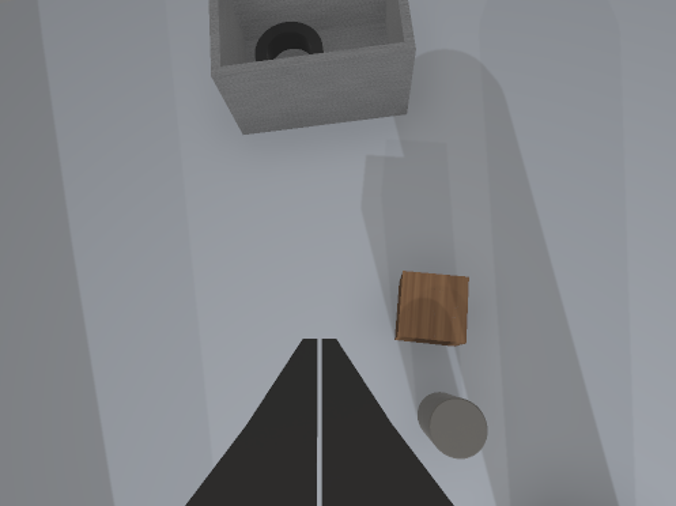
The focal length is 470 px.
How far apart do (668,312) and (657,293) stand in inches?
0.50

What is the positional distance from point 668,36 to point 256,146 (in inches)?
12.12

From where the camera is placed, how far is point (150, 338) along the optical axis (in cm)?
31.6

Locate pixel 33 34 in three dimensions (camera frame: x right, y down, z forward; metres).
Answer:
(-0.250, -0.179, 0.382)

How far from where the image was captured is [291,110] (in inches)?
12.66

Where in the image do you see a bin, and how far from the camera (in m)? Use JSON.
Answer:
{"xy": [323, 2], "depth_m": 0.332}

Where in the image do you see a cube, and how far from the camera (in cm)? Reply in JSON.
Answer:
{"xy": [431, 309], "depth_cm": 27.0}

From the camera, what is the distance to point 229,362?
30.8 centimetres

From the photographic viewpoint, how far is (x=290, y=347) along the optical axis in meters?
0.308

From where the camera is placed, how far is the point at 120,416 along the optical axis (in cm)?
30.5

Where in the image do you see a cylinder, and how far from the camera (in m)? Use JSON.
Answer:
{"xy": [453, 425], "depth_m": 0.234}

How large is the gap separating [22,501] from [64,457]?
3.5 cm

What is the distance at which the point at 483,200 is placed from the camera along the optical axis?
12.70 inches

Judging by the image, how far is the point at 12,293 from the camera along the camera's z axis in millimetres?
330

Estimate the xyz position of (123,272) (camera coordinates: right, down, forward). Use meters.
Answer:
(-0.150, 0.014, 0.328)

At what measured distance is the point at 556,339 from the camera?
0.979 feet

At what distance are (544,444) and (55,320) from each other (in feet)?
1.073
